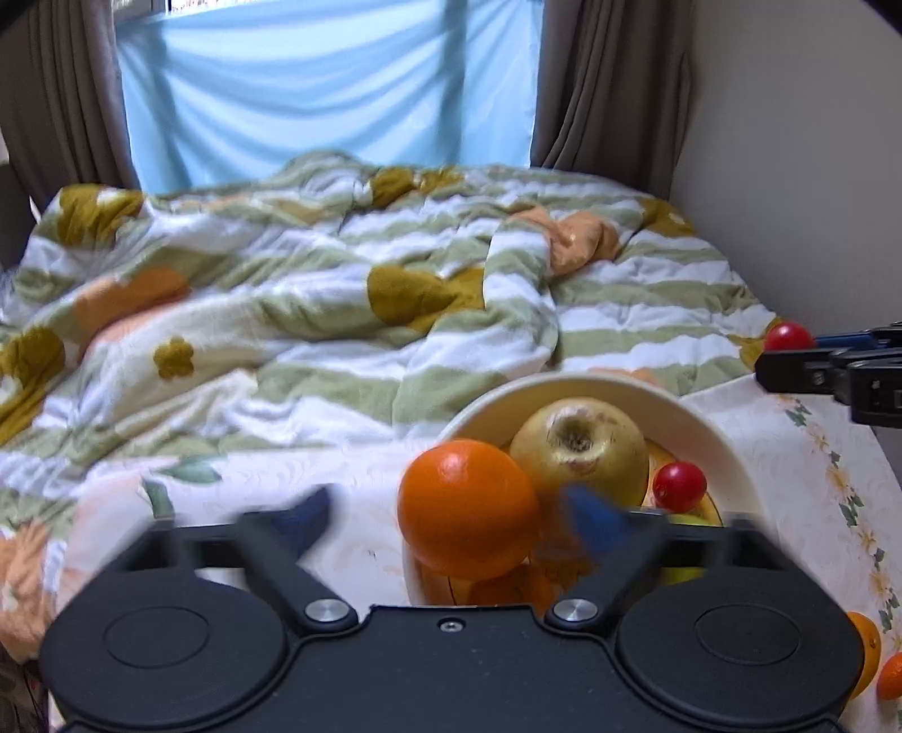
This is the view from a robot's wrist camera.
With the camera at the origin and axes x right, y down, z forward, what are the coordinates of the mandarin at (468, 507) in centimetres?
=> (0.6, 3.9, 14.3)
